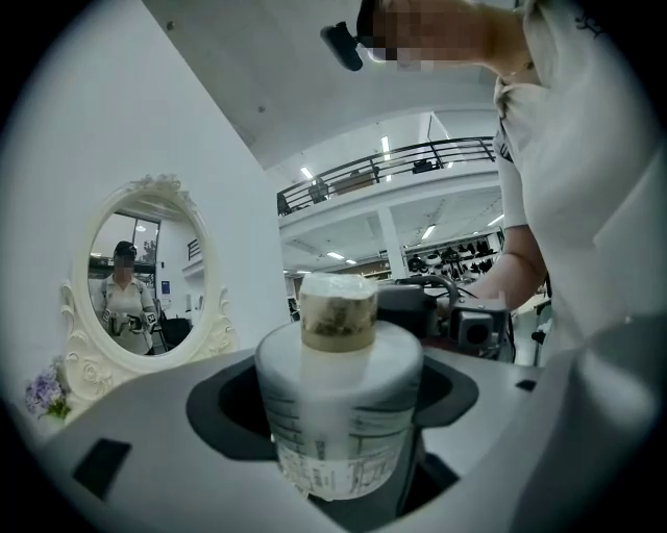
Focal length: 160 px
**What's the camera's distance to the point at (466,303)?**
approx. 12.3 centimeters

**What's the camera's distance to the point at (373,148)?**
approx. 404.9 centimeters

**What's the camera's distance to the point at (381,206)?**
approx. 270.6 centimeters

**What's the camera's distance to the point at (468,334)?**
approx. 10.6 centimeters

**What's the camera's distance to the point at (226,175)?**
approx. 70.4 centimeters

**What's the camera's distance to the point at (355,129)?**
approx. 340.0 centimeters

